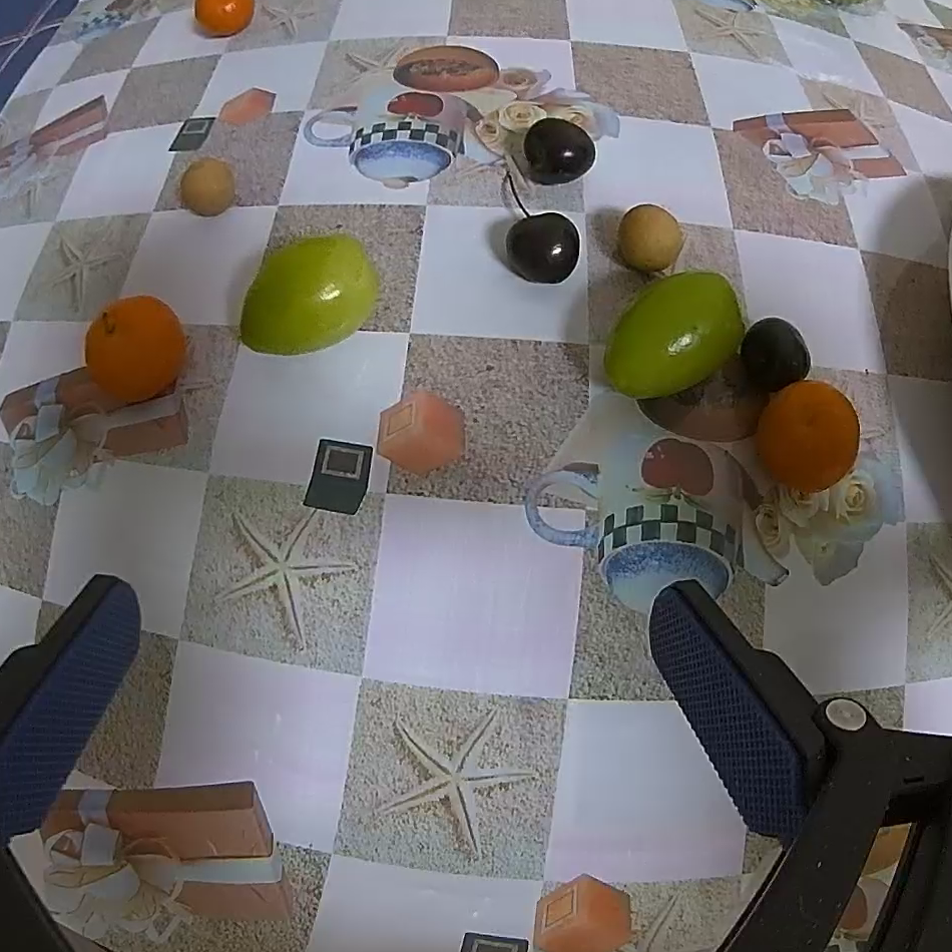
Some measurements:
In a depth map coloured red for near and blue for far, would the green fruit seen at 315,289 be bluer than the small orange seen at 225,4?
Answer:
no
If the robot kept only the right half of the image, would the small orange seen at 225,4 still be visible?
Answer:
no
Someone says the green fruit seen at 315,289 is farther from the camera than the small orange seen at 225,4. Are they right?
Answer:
no
